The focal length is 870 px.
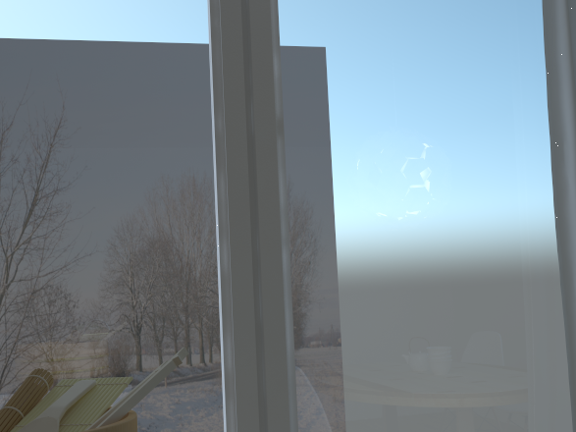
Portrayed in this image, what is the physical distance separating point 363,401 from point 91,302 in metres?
0.85

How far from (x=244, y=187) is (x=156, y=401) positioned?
0.66m

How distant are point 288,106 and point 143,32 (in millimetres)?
480

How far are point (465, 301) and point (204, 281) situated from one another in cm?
82

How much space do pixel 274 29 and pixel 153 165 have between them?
557mm

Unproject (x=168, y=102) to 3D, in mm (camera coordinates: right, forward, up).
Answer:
(-351, 2580, 334)

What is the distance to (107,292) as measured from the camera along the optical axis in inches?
98.1

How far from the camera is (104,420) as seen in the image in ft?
3.69

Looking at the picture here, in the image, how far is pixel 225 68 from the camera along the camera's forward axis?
2593mm

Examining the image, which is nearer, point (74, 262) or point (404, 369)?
point (74, 262)

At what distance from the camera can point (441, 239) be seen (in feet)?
8.93

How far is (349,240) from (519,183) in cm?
61

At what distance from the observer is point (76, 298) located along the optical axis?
2.47 meters

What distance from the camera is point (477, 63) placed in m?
2.81

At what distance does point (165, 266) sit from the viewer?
2531mm

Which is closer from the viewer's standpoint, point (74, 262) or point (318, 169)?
point (74, 262)

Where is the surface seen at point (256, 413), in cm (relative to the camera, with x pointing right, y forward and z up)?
(-9, 251, -57)

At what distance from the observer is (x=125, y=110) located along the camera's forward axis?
2552mm

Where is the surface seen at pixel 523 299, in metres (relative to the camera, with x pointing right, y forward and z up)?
(0.76, 2.76, -0.27)

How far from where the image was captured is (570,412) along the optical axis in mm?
2754
